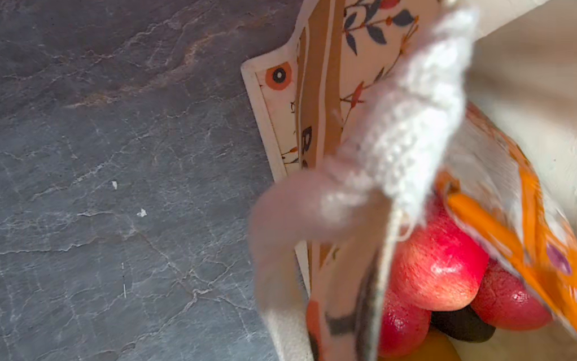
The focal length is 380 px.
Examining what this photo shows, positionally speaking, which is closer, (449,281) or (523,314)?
(449,281)

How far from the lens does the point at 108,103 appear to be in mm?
332

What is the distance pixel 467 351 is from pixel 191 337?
21.7 cm

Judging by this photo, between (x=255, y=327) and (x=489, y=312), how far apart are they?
182 mm

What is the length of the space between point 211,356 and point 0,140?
8.65 inches

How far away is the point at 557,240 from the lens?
0.509 ft

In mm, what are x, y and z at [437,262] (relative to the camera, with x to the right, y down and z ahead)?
(71, 36, 169)

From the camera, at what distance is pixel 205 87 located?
336 millimetres

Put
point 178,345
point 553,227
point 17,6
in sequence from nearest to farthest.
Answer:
point 553,227, point 178,345, point 17,6

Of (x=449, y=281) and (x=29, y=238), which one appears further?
(x=29, y=238)

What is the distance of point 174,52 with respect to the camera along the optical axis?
1.109 ft

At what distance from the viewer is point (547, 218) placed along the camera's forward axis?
16.0 cm

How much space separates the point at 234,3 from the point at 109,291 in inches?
9.50

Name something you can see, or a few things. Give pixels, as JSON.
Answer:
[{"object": "orange packet", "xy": [536, 257]}]

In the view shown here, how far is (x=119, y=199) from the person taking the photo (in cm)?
32.4

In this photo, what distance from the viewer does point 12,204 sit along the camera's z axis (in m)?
0.321

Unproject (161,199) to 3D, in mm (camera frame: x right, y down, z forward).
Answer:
(-98, 14, 326)

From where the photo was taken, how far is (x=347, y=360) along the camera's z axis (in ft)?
0.228
